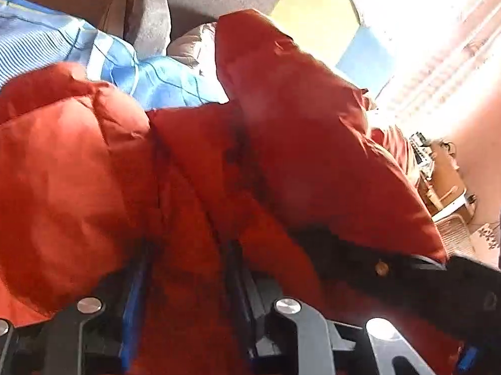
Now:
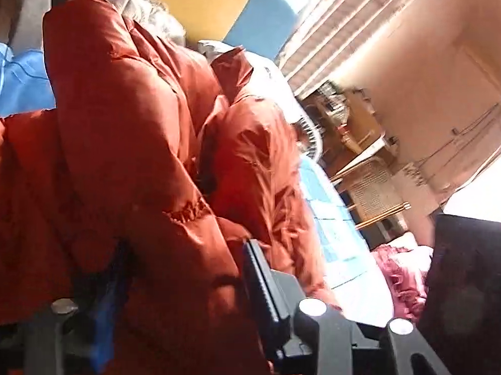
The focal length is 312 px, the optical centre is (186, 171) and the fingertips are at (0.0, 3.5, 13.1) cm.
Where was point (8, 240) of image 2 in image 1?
[156, 229]
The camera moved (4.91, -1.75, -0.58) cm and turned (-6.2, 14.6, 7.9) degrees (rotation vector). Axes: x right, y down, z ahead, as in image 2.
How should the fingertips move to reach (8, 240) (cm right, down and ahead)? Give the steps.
Same point in image 1: (156, 229)
Lens distortion: too large to triangulate
Depth: about 14.0 cm
Right of the camera: about -9.2 cm
Down from the camera: about 3.6 cm
Offset = (right, down, depth) - fingertips = (-9.2, 3.6, 14.0) - (0.0, 3.5, 13.1) = (-9.2, 0.1, 0.9) cm
Would closing now pinch that exact spot? no
